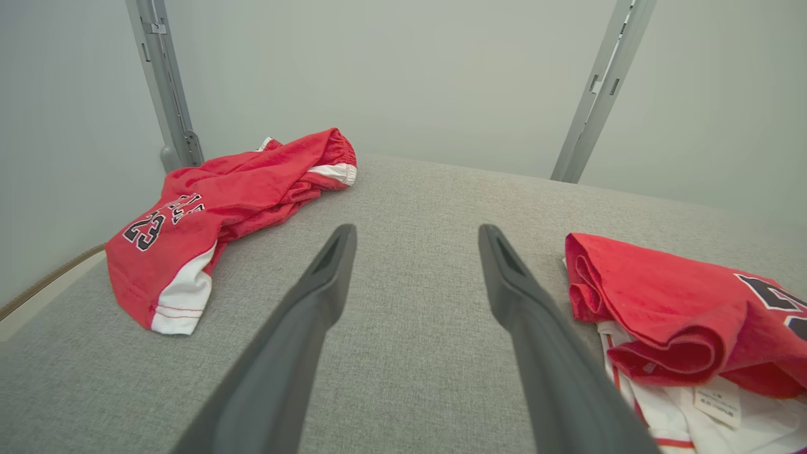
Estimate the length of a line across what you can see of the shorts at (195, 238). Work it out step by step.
Real size ≈ 23.2 cm
Endpoints: (121, 307), (308, 134)
Size in the image = √((308 − 121)² + (307 − 134)²) = 255 px
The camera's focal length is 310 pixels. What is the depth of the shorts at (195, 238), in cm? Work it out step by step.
Depth = focal length × real size ÷ size in the image = 310 × 23.2 ÷ 255 = 28.2 cm
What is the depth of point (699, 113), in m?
0.657
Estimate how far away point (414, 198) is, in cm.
36.9
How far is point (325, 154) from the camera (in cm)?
35.5
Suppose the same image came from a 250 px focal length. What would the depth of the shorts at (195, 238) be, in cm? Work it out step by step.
Depth = focal length × real size ÷ size in the image = 250 × 23.2 ÷ 255 = 22.7 cm
